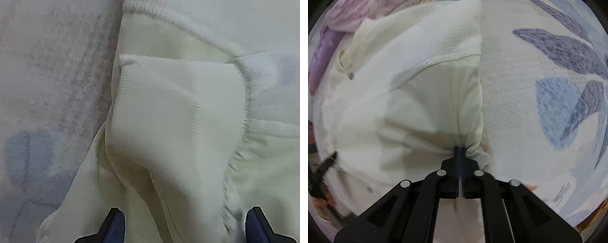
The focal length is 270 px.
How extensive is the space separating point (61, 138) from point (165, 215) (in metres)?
0.09

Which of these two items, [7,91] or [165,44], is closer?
[165,44]

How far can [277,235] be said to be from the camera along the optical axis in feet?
0.28

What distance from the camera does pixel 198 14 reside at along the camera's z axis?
135 mm

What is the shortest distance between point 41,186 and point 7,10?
0.544ft

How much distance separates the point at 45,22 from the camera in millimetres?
193

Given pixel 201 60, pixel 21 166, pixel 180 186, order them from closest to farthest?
pixel 180 186 → pixel 201 60 → pixel 21 166

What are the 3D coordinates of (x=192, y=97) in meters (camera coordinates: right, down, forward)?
(0.018, -0.010, 0.112)

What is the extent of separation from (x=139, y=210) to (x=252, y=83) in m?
0.08

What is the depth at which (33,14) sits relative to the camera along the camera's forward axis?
19.9 centimetres

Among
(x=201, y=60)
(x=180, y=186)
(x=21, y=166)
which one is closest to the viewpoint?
(x=180, y=186)

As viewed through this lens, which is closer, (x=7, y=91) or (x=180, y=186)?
(x=180, y=186)

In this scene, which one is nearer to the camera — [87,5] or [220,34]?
[220,34]

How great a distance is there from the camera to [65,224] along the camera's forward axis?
0.13m

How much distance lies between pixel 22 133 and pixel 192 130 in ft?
0.42

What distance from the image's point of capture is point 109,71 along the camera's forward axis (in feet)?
0.56

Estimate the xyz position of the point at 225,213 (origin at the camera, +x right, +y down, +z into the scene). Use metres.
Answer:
(0.033, 0.041, 0.112)

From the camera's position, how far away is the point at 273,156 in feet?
0.39

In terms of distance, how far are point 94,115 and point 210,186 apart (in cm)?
8.8

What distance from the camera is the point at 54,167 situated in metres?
0.17

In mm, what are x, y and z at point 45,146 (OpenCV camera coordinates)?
(-70, 16, 170)

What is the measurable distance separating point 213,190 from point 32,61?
161 mm

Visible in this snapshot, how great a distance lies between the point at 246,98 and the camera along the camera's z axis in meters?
0.12
